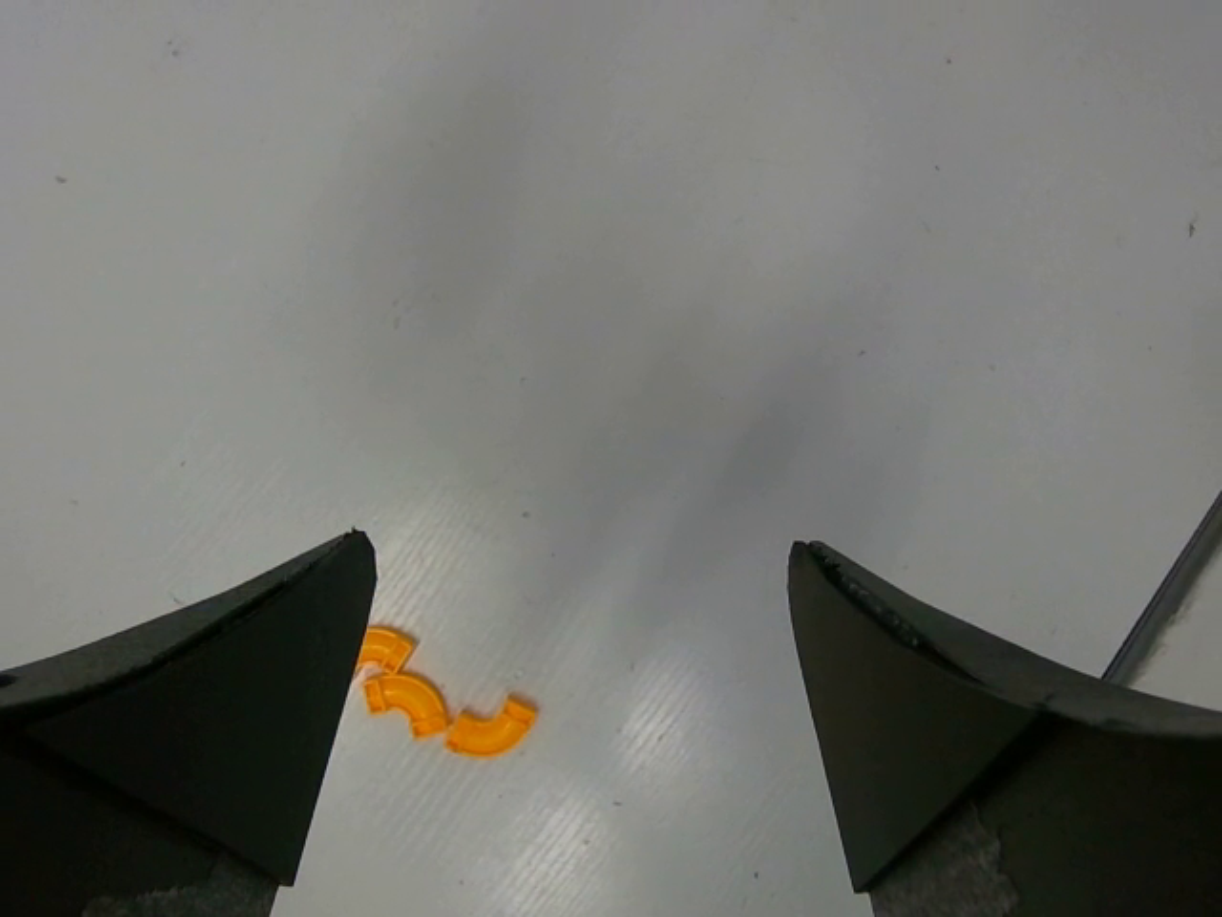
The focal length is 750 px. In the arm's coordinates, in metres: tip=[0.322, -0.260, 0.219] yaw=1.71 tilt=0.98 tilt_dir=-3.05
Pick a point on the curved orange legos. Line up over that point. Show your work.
Curved orange legos: at (430, 703)
Where the gripper would land: (570, 544)
Error right in the image ≈ -0.063 m
Error up in the image ≈ -0.073 m
Image right, in the arm's axes = (cos(yaw), sin(yaw)) = (cos(1.71), sin(1.71)) = (-0.139, 0.990)
Image up, in the arm's axes = (-sin(yaw), cos(yaw)) = (-0.990, -0.139)
Move = error right × image right + error up × image up = -0.063 × (-0.139, 0.990) + (-0.073) × (-0.990, -0.139) = (0.081, -0.052) m
Goal = tip + move = (0.322, -0.260) + (0.081, -0.052) = (0.403, -0.312) m
Distance to move = √(0.081² + (-0.052)²) = 0.096 m
Lined up to begin with (within 0.02 m)? 0.096 ≥ 0.02, so no
